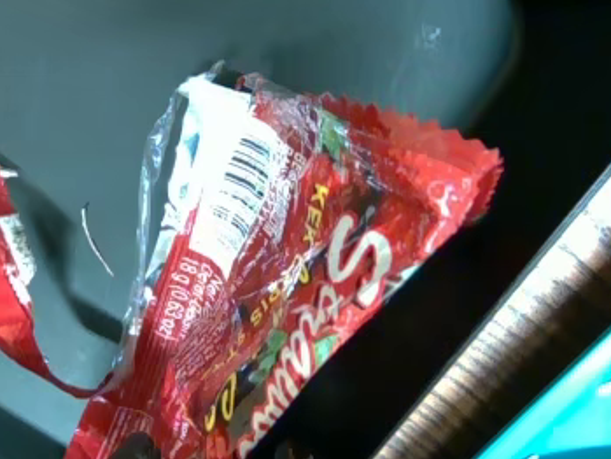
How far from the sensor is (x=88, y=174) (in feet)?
0.411

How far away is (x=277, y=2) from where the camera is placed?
117 millimetres

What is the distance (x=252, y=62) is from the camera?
12.0 cm

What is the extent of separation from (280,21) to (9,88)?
6.2 centimetres

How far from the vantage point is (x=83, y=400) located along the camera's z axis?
0.137 m

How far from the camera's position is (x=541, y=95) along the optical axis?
108 millimetres

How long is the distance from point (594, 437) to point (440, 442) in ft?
0.109

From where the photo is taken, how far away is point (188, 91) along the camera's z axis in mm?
118

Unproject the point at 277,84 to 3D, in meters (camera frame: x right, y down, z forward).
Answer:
(-0.006, -0.030, 0.120)

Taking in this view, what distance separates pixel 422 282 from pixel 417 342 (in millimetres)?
13

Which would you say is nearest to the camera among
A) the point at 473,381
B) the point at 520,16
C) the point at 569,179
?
the point at 569,179

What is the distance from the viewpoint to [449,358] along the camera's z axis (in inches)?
3.49

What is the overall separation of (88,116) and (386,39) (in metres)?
0.065

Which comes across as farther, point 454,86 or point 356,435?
point 454,86

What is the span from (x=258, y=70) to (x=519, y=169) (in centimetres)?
5.4

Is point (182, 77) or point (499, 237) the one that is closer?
point (499, 237)

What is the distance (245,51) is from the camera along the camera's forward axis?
11.9 cm

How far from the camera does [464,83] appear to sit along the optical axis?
0.120 metres

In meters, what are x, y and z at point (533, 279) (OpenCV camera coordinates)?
(0.049, 0.011, 0.133)

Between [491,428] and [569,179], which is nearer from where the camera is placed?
[569,179]

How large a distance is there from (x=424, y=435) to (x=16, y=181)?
0.378ft

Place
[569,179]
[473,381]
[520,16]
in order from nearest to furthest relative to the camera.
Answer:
[569,179] → [520,16] → [473,381]

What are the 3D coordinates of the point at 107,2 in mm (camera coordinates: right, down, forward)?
(-42, -48, 117)
